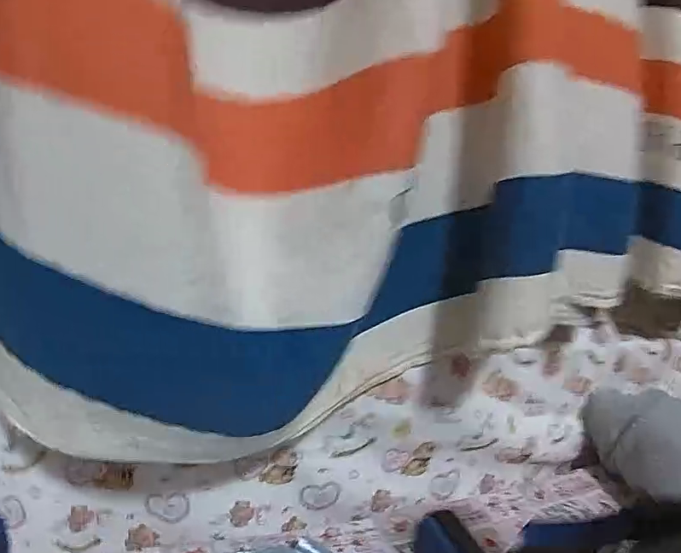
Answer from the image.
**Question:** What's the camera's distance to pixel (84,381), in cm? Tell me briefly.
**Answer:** Approximately 23.8 centimetres.

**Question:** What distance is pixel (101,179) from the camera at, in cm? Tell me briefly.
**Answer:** Somewhere near 21.4 centimetres.

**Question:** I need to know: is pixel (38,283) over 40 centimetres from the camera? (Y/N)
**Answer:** N

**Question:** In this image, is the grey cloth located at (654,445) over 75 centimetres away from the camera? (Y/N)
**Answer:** N

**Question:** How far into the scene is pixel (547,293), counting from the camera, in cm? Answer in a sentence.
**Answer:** It's roughly 34.4 centimetres from the lens.

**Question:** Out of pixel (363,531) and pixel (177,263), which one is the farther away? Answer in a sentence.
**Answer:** Pixel (363,531) is further away.

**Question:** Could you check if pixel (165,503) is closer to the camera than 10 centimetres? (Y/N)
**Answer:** N

